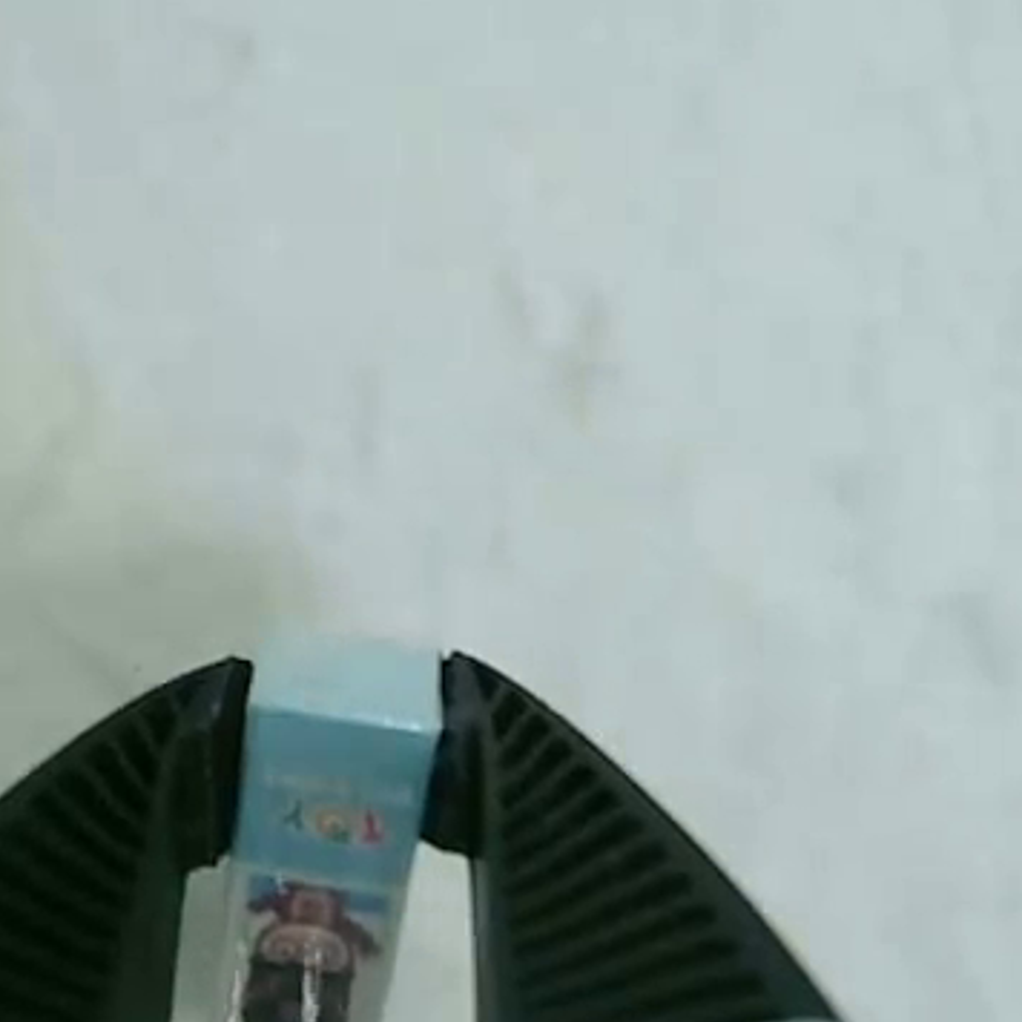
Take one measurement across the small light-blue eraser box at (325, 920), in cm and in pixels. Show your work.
True size: about 1.7 cm
Edge pixels: (226, 907), (397, 930)
Size in the image = sqrt((397 - 226)^2 + (930 - 907)^2) = 173 px
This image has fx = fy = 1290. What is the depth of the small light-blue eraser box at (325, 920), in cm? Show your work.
Depth = focal length * true size / size in the image = 1290 * 1.7 / 173 = 12.7 cm
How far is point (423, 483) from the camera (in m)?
0.18
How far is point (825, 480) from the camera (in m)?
0.17
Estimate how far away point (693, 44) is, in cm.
18.1
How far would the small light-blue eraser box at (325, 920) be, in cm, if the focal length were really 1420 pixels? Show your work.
Depth = focal length * true size / size in the image = 1420 * 1.7 / 173 = 14.0 cm
